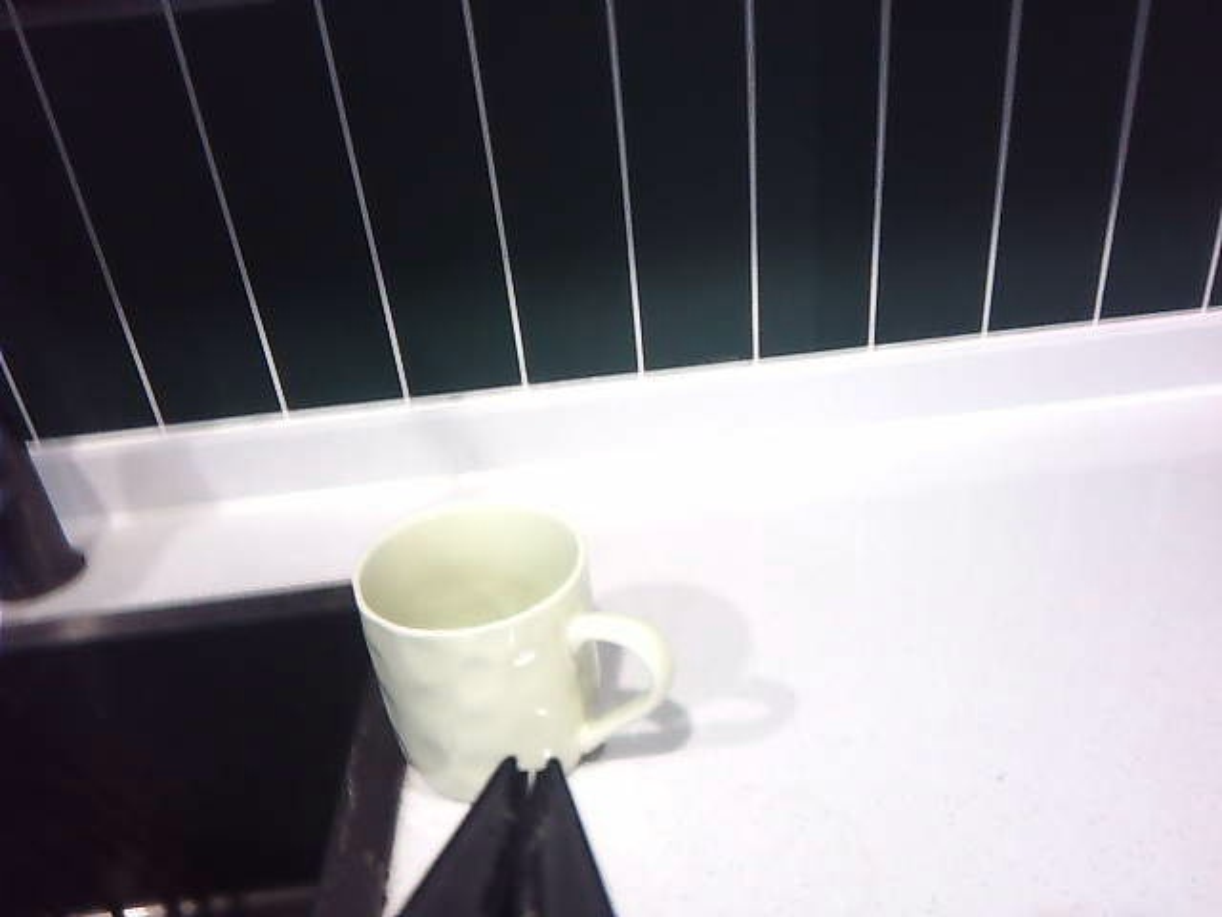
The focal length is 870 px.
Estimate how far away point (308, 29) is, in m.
0.46
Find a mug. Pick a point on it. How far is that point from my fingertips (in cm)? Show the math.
Where the fingertips would meet: pixel (540, 794), depth ≈ 9.6 cm
Mug: pixel (510, 688), depth ≈ 31.3 cm
Forward = object depth - fingertip depth = 31.3 - 9.6 = 21.7 cm
Right of the fingertips ≈ -3.1 cm
Down from the fingertips ≈ 4.7 cm
Straight-line distance = sqrt(forward^2 + right^2 + down^2) = sqrt(21.7^2 + (-3.1)^2 + 4.7^2) = 22.4 cm
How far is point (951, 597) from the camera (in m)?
0.43
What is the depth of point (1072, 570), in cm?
44.6
